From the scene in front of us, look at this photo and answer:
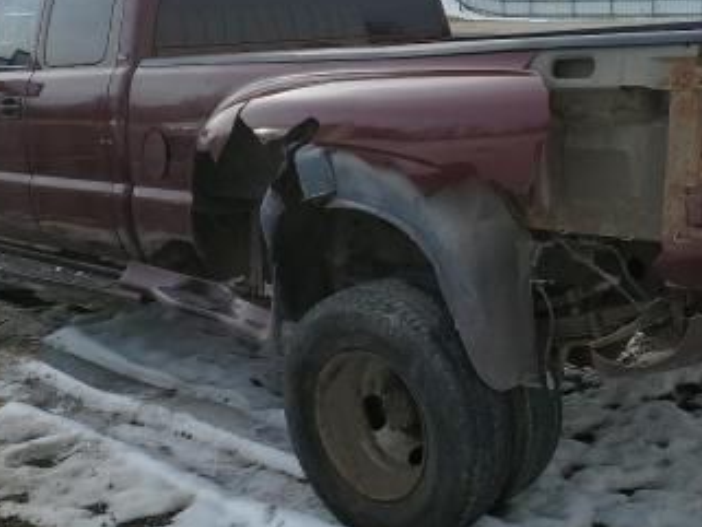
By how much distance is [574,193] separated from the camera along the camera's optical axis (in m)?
2.86

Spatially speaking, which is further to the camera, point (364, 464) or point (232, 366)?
point (232, 366)

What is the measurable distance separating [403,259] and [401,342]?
444mm

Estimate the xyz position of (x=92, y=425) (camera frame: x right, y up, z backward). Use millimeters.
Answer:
(-997, -622, -4463)

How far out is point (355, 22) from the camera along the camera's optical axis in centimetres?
500

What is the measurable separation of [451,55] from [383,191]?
438mm

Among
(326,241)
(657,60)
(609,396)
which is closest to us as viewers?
(657,60)

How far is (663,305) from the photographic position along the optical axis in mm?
2913

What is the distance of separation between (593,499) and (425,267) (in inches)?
37.2

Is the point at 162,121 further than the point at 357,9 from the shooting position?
No

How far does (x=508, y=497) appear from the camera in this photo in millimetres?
3298

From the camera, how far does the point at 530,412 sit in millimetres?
3166

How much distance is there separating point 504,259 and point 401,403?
2.11 ft

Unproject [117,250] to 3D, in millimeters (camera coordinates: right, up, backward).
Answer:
(-982, 62, -4756)

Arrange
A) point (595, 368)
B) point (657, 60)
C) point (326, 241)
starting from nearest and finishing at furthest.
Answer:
point (657, 60) < point (595, 368) < point (326, 241)

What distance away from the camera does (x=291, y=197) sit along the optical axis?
11.4ft

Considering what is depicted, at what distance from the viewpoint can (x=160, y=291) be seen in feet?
14.4

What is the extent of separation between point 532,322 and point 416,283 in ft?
1.58

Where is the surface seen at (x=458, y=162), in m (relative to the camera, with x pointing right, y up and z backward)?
(0.29, 0.27, -2.93)

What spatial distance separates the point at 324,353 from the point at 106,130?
5.43 ft

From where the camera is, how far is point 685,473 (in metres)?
3.69

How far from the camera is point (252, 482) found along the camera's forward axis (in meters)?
3.84

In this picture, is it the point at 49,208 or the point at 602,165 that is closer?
the point at 602,165
